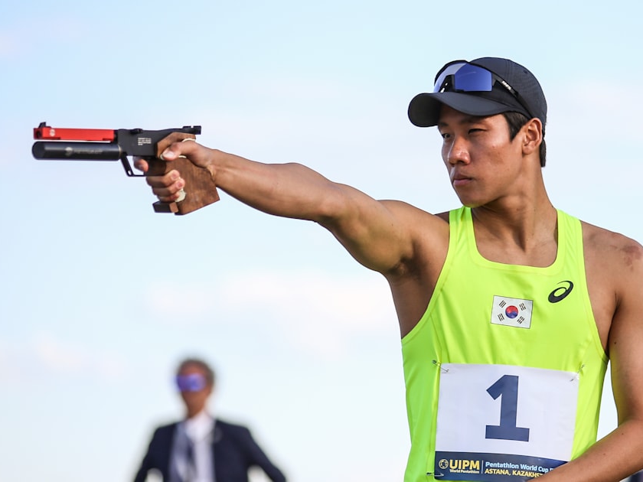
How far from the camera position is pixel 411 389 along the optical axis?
1036 cm

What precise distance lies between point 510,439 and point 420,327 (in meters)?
0.60

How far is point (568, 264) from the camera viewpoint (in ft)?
34.2

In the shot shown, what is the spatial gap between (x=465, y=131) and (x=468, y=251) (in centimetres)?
47

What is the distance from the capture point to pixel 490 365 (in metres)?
9.93

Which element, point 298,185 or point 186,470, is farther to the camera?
point 186,470

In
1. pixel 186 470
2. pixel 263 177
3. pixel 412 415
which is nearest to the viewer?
pixel 263 177

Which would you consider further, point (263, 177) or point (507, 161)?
point (507, 161)

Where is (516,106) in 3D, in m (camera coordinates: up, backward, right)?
(0.54, -10.55, 0.79)

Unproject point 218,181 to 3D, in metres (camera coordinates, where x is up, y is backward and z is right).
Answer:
(0.19, -8.51, -0.33)

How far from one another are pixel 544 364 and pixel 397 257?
0.71 m

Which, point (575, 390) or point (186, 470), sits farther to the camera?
point (186, 470)

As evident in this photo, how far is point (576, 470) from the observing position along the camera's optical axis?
975 centimetres

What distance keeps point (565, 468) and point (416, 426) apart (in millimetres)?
764

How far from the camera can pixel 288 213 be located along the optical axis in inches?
350

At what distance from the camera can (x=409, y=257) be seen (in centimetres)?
1004

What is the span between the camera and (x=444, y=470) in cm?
982

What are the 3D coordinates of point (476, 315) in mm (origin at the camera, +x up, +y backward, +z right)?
(-285, -10001, 592)

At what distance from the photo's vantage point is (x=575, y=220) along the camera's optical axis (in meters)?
10.9

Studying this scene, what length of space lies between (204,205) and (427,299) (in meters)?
1.94

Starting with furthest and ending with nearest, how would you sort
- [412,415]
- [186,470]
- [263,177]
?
1. [186,470]
2. [412,415]
3. [263,177]

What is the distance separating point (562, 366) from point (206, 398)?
868 cm

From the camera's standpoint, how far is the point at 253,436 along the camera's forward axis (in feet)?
60.1
